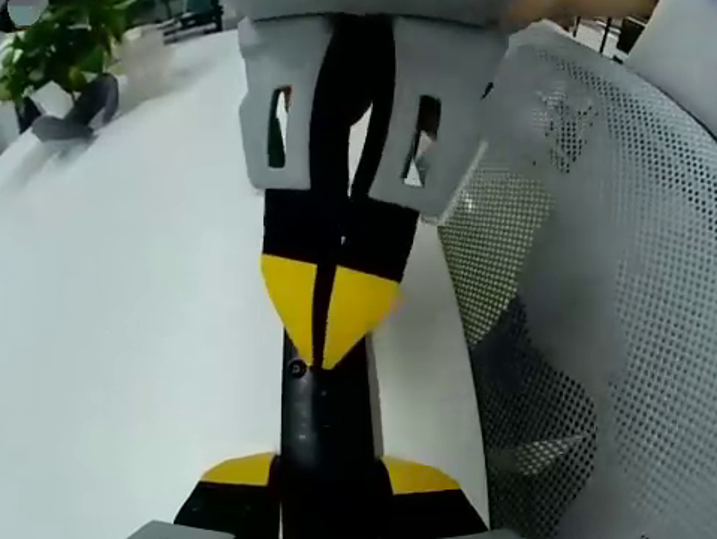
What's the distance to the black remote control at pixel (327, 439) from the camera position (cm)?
Maybe 10.9 centimeters.

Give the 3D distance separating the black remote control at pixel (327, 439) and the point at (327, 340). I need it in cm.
The distance is about 4.0 centimeters.

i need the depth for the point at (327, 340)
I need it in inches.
The depth is 4.9 inches.

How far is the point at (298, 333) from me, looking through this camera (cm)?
Approximately 12.6 centimeters.

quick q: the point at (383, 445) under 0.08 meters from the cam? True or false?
False

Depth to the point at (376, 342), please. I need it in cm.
Around 15.7 centimeters.

